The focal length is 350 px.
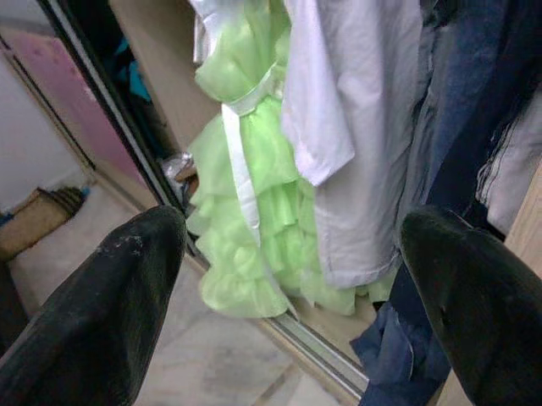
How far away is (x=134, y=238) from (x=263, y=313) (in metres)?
0.68

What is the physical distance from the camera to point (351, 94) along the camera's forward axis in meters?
0.37

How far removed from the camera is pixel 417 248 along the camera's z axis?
91mm

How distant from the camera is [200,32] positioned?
0.46m

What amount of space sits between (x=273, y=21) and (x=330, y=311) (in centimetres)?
58.7

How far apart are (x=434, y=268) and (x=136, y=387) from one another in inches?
2.78

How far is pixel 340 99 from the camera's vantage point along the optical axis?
326 mm

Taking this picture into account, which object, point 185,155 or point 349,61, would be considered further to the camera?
point 185,155

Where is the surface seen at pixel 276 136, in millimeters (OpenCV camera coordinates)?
(5, -103, 536)

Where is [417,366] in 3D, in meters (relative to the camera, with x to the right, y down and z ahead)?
(0.255, 0.292, 0.608)

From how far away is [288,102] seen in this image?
35.7cm

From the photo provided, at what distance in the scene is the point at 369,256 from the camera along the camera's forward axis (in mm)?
532

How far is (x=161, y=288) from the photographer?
3.18 inches

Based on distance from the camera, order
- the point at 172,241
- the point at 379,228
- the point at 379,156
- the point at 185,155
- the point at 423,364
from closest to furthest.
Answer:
the point at 172,241, the point at 379,156, the point at 379,228, the point at 423,364, the point at 185,155

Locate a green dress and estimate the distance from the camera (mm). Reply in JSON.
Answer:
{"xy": [246, 220], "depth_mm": 567}

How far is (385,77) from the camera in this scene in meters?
0.37

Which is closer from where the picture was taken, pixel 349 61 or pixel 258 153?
pixel 349 61

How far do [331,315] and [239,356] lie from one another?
25.6cm

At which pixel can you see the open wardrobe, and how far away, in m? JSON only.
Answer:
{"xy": [136, 127], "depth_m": 0.721}
